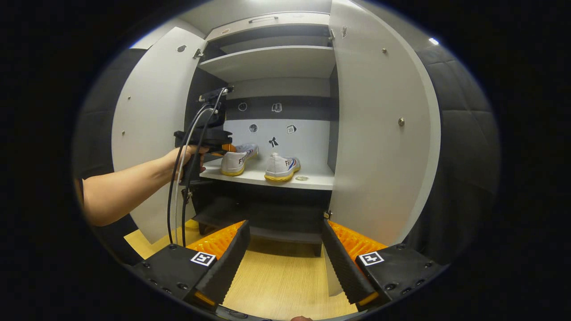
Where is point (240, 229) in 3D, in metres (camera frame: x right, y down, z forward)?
(-0.045, 0.072, 0.120)

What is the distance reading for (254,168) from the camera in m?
0.49

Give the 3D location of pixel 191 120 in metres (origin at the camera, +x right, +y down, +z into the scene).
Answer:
(-0.330, -0.171, 0.397)

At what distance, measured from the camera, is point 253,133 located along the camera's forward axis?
0.61 meters

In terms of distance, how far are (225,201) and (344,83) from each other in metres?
0.64

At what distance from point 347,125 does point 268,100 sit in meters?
0.44

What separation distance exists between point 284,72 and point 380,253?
2.160 ft

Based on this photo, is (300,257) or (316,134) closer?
(300,257)

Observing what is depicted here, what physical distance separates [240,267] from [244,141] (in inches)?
22.76

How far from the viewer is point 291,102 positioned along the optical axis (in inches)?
22.16

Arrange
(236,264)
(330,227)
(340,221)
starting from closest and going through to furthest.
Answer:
1. (236,264)
2. (330,227)
3. (340,221)

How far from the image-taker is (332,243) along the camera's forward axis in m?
0.10

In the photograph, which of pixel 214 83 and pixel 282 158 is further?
pixel 214 83

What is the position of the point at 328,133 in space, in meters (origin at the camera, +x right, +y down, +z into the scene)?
(0.178, -0.144, 0.573)

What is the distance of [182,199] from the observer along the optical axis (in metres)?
0.37

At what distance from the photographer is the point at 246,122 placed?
604 millimetres

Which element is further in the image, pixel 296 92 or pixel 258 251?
pixel 296 92

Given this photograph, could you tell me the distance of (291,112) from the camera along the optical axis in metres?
0.57

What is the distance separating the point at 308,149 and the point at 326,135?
0.335ft

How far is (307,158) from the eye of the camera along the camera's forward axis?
611 millimetres

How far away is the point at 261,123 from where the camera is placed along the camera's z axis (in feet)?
1.96

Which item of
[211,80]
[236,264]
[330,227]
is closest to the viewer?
[236,264]

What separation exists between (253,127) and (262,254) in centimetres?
58.2
